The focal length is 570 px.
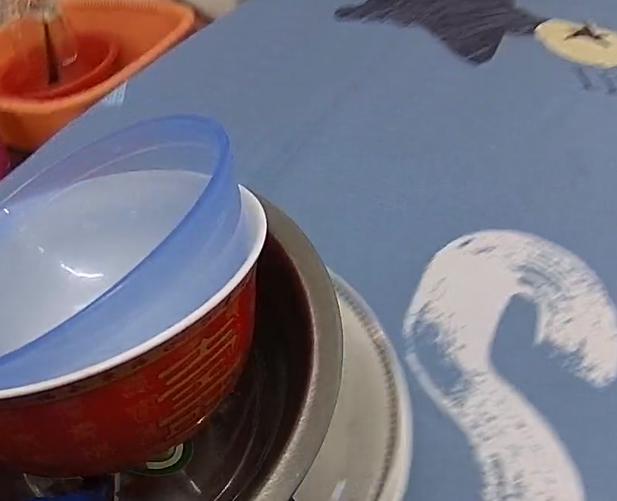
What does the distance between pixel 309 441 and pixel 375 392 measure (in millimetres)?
82

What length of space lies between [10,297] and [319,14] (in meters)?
0.438

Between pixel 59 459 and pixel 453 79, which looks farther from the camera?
pixel 453 79

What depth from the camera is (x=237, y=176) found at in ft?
1.107

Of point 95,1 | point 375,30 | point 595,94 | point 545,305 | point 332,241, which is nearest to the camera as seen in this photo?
point 545,305

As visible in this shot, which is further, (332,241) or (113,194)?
(332,241)

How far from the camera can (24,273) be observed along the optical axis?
0.146m

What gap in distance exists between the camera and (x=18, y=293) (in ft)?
0.466

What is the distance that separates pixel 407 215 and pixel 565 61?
0.249 m

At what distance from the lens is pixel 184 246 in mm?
105

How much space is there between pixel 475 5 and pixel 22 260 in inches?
19.71

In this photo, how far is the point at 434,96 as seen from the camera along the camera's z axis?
388 millimetres

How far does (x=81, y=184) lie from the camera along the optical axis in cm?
16.1

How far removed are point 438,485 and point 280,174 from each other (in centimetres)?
19.7

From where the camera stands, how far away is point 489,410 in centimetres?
22.2

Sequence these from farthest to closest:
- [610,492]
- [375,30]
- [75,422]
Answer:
[375,30], [610,492], [75,422]

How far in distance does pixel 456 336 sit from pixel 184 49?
1.143 ft

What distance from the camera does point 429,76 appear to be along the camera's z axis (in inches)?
16.11

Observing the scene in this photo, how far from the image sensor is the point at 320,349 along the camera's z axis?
11.5 centimetres

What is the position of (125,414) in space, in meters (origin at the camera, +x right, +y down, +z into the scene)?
(-0.032, 0.029, 0.096)

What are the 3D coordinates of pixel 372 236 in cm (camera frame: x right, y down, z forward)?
(3.3, -0.7, 29.5)

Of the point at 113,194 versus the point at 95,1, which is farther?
the point at 95,1

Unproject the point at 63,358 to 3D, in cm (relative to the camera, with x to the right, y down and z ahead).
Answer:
(-4.1, 1.8, 9.0)
